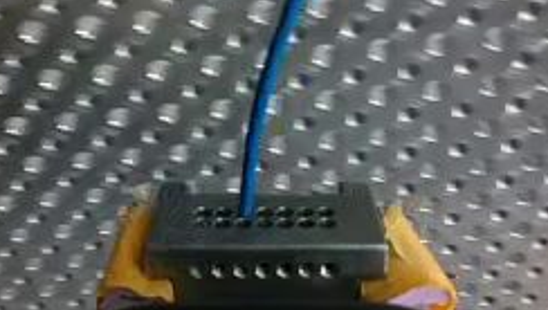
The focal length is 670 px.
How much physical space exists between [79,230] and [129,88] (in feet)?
0.272

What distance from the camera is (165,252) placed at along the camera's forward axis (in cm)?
11.3

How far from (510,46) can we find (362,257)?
0.153m

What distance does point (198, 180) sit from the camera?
0.280m

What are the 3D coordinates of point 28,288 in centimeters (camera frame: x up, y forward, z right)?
(-6.4, 32.4, -11.8)

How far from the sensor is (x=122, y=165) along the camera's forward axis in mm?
273

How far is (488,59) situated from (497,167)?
54 millimetres

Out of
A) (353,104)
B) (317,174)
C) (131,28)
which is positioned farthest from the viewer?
(317,174)

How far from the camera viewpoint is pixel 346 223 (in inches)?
4.65

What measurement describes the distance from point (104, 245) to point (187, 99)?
0.093 meters

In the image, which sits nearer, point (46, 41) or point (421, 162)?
point (46, 41)

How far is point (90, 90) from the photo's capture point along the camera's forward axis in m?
0.248

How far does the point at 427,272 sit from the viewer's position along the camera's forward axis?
4.66 inches

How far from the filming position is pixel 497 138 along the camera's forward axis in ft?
0.877

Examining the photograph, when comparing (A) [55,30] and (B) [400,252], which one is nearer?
(B) [400,252]

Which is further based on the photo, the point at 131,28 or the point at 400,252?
the point at 131,28

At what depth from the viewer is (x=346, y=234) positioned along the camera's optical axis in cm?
11.5

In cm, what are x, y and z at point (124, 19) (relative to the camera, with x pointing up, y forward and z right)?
(4.7, 22.9, -5.1)

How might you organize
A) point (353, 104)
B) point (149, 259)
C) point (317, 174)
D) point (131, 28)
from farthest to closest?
1. point (317, 174)
2. point (353, 104)
3. point (131, 28)
4. point (149, 259)

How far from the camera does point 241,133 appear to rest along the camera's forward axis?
0.865 ft

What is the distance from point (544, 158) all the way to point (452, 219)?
0.047m

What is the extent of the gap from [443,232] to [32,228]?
0.594ft

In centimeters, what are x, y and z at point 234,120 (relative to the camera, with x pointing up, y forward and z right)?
(1.3, 25.9, -1.5)
